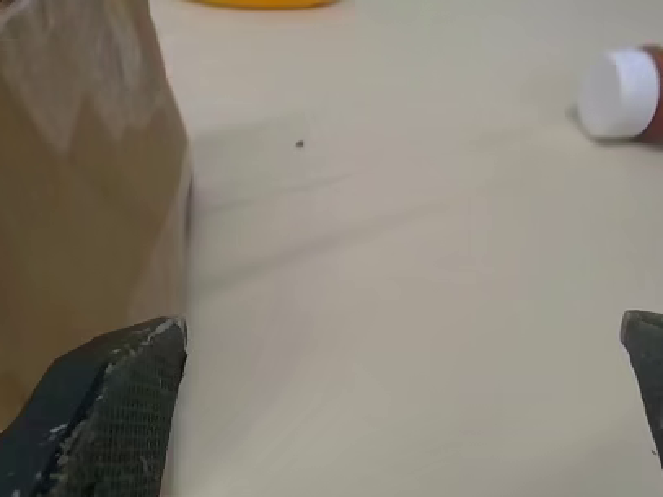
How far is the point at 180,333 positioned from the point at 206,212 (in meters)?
0.248

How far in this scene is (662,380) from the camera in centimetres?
8.8

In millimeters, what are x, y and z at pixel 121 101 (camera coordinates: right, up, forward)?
(-67, 47, 209)

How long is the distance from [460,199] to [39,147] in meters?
0.247

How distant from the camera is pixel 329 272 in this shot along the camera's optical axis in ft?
1.007

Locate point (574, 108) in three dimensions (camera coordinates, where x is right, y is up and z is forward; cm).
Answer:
(16.6, 9.6, 43.7)

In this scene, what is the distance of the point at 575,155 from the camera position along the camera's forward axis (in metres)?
0.392

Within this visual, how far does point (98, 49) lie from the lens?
190 millimetres

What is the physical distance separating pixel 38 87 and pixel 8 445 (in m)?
0.106

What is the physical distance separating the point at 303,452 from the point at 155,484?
15.3cm

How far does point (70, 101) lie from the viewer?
169 mm

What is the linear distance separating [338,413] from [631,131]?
264 mm

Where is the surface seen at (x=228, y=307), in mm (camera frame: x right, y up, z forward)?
(-45, -26, 288)

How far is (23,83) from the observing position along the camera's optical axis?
0.140m

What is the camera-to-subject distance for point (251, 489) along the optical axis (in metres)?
0.221

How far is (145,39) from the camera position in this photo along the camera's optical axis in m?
0.237

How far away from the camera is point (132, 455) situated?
7.8 cm
